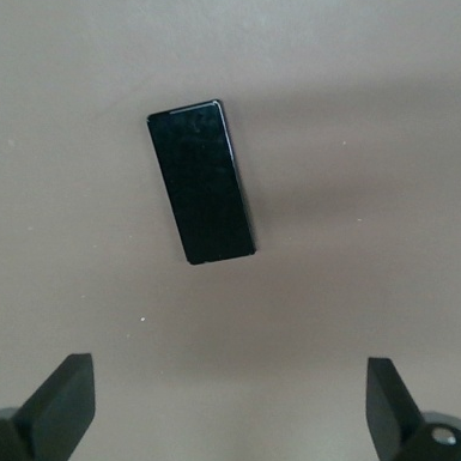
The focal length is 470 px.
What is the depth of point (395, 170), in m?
0.451
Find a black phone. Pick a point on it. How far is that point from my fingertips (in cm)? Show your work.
Where the fingertips would meet: at (234, 368), depth ≈ 16.4 cm
Black phone: at (192, 140), depth ≈ 43.9 cm
Ahead = object depth - fingertip depth = 43.9 - 16.4 = 27.5 cm
Right of the fingertips ≈ -5.8 cm
Down from the fingertips ≈ -11.5 cm
Total distance = sqrt(ahead^2 + right^2 + down^2) = sqrt(27.5^2 + (-5.8)^2 + (-11.5)^2) = 30.4 cm
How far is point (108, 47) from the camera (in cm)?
42.4
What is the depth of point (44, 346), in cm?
52.6
